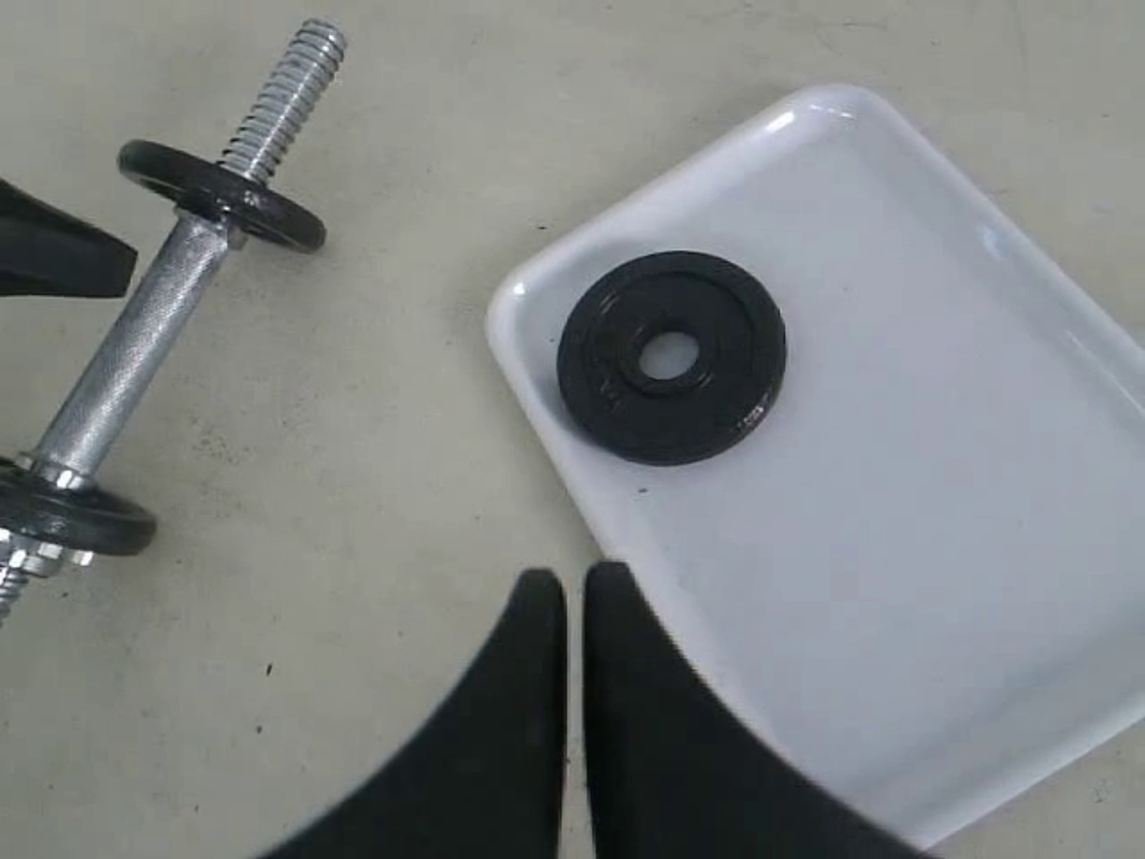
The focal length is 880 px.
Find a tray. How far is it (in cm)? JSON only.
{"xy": [931, 537], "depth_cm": 31.0}
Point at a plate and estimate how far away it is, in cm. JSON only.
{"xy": [737, 385], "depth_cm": 33.7}
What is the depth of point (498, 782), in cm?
7.0
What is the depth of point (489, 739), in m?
0.077
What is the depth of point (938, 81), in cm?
38.5
